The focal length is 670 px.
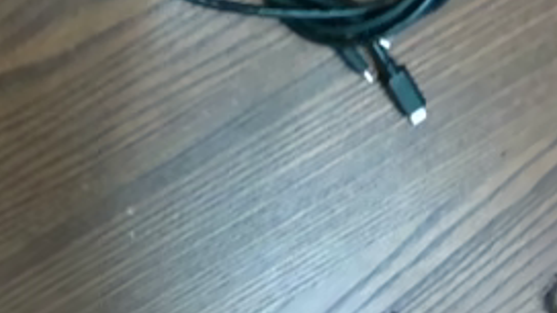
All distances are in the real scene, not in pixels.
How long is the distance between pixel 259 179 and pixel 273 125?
0.081 ft

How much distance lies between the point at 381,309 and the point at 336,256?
39 millimetres

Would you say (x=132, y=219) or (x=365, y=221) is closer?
(x=132, y=219)

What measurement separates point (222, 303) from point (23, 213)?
3.85 inches

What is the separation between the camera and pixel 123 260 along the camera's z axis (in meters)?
0.29

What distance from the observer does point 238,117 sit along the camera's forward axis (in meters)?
0.28

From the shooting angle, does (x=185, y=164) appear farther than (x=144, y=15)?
Yes

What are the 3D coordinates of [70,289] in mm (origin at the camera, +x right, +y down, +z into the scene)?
(-91, 58, 291)

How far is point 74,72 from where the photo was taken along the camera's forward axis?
0.26 metres

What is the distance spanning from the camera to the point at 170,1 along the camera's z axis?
260mm

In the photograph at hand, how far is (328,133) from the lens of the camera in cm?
29.4

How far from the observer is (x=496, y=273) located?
1.113ft

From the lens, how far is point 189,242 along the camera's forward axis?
0.974 ft

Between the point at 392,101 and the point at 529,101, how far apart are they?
0.221 feet

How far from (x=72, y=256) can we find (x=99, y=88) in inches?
2.96

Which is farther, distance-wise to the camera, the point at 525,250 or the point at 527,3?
the point at 525,250

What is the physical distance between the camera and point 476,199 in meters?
0.32

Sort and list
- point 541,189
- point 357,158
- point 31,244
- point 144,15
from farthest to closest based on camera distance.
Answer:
point 541,189, point 357,158, point 31,244, point 144,15

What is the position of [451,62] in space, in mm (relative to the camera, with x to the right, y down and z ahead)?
(76, -42, 296)

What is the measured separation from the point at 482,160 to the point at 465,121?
0.071ft

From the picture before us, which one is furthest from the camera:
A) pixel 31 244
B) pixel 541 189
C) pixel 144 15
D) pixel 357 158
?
pixel 541 189

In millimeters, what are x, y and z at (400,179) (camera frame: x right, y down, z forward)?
(55, 10, 310)

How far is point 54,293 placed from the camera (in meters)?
0.29
